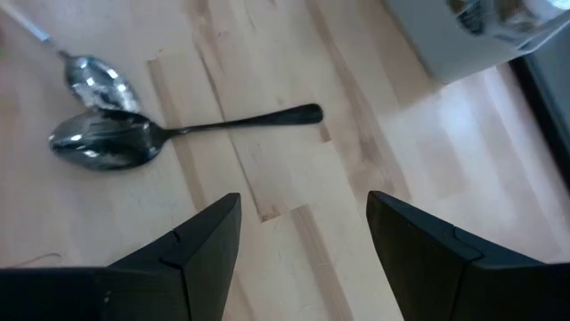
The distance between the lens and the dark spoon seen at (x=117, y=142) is 19 cm.
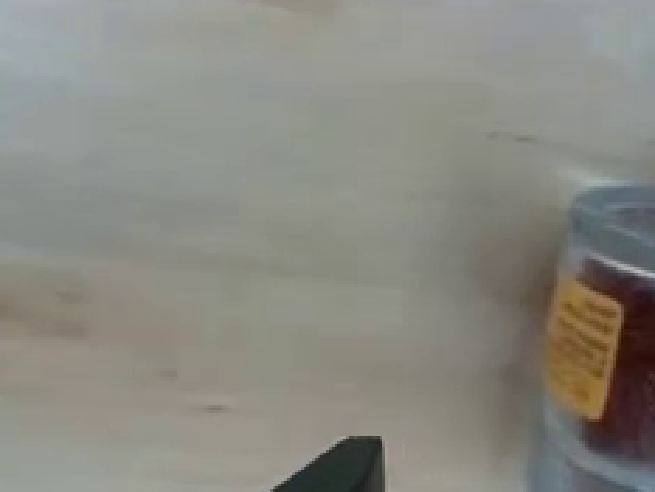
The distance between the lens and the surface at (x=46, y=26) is 13 cm.
